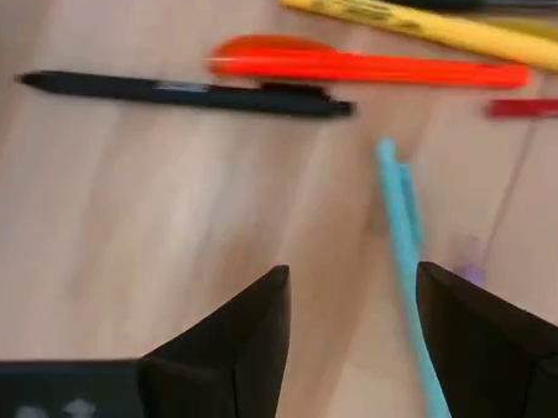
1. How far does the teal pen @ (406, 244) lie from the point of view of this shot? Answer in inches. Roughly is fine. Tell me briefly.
Roughly 7 inches.
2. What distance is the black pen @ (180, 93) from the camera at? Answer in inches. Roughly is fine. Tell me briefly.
Somewhere near 7 inches.
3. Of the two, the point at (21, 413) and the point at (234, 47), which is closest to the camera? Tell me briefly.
The point at (21, 413) sits closer.
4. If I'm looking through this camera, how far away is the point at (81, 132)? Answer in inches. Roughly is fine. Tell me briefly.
It's about 7 inches away.
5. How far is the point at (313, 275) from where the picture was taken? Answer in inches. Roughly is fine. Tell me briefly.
Somewhere near 7 inches.
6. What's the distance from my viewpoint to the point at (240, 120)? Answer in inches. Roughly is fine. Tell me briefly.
That's 7 inches.
